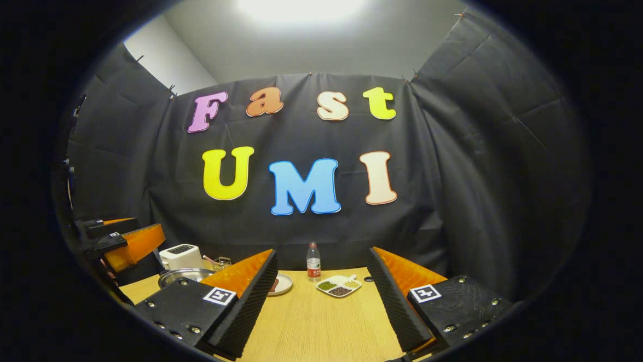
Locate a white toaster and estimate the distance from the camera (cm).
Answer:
[181,256], 51.0 cm

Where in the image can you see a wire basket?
(220,263)

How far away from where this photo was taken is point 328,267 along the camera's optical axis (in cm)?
81.1

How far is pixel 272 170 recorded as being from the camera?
0.889 metres

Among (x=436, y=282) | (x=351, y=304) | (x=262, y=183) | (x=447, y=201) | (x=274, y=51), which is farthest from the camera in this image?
(x=274, y=51)

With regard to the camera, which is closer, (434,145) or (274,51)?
(434,145)

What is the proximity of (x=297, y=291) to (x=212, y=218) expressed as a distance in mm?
637

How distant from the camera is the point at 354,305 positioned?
465mm

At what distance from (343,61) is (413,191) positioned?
2.256 meters

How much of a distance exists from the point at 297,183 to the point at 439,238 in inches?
31.72

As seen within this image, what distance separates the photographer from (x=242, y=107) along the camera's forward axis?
3.093 feet

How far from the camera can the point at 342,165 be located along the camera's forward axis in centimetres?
89.2

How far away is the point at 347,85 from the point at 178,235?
1.539 m

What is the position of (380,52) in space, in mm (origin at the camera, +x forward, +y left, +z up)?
(1664, -802, 1966)

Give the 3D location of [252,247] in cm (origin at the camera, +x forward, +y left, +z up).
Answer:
(82.7, 36.9, -40.5)

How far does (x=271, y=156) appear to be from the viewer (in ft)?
2.954

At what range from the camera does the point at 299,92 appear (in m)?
0.976

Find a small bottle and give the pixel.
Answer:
(313, 262)

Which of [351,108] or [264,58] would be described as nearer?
[351,108]

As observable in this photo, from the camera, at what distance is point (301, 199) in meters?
0.867
